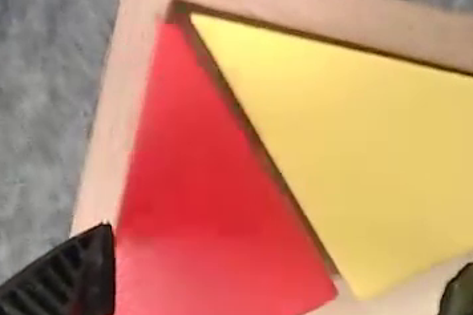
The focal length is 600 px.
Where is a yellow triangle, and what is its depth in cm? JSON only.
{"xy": [412, 164], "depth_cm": 12.3}
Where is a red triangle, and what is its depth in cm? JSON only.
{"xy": [221, 263], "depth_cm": 13.7}
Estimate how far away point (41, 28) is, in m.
0.143
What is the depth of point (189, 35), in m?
0.131
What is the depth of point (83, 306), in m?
0.111
